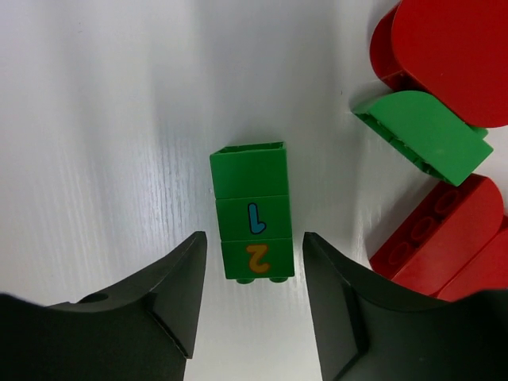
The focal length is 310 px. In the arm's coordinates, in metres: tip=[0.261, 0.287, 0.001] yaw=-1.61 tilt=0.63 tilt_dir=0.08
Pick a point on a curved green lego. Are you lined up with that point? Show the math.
Curved green lego: at (425, 135)
Going straight down, the gripper lands at: (253, 239)
Gap right in the picture ≈ 0.068 m
Gap up in the picture ≈ 0.050 m
Picture right, in the arm's axes = (cos(yaw), sin(yaw)) = (cos(-1.61), sin(-1.61)) = (-0.039, -0.999)
Picture up, in the arm's axes = (-sin(yaw), cos(yaw)) = (0.999, -0.039)
Move = gap right · picture right + gap up · picture up = 0.068 · (-0.039, -0.999) + 0.050 · (0.999, -0.039) = (0.047, -0.070) m
Target = tip + move = (0.261, 0.287) + (0.047, -0.070) = (0.308, 0.217) m
Length of the move = √(0.047² + (-0.070)²) = 0.084 m
Lined up (within 0.02 m)? 0.084 ≥ 0.02, so no
